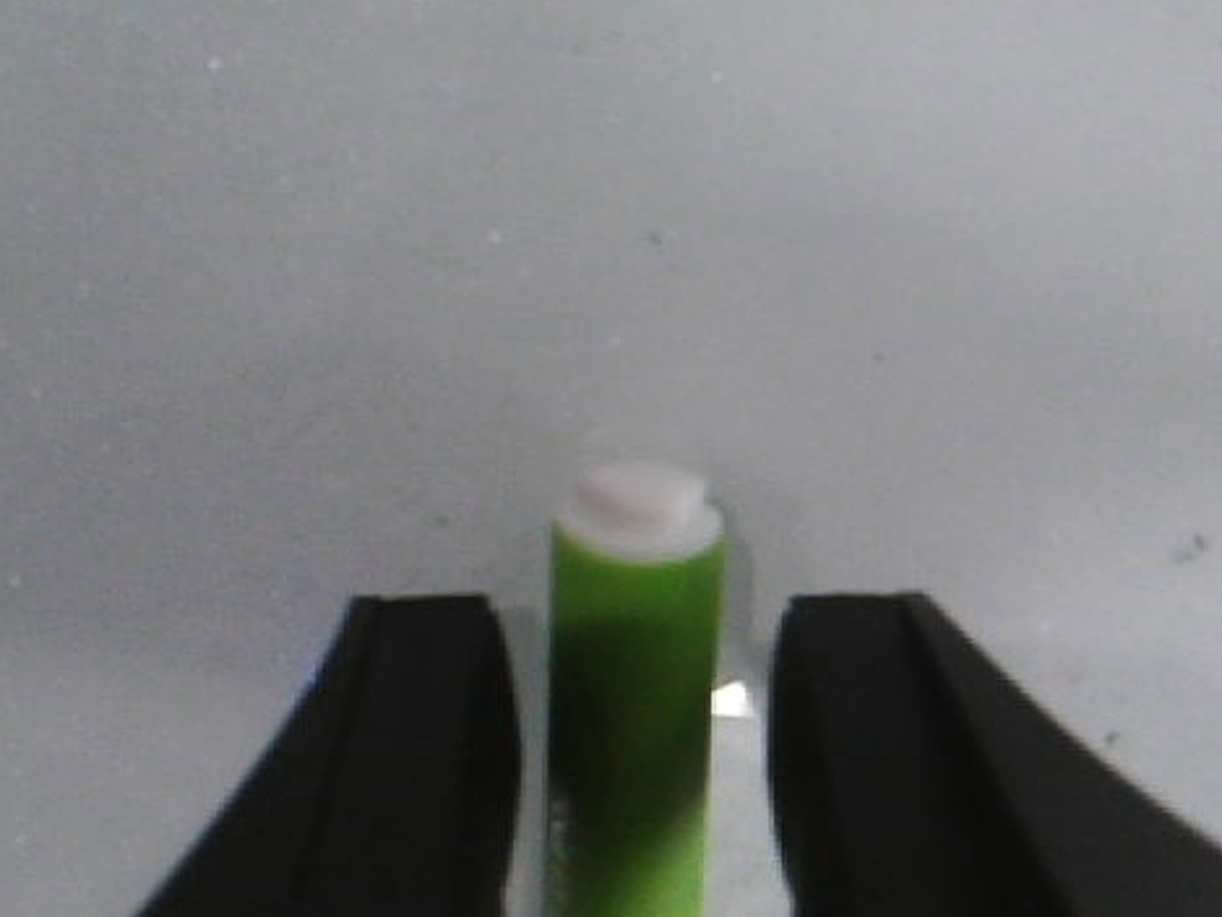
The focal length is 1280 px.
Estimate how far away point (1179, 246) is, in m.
0.123
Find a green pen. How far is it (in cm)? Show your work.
Location: (639, 530)
Edge pixels: (551, 722), (709, 726)
Apparent span = sqrt((709 - 551)^2 + (726 - 722)^2) = 158 px
Actual span: about 1.4 cm
Depth = focal length * actual span / apparent span = 1280 * 1.4 / 158 = 11.3 cm
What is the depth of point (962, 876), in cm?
8.1
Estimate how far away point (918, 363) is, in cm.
12.4
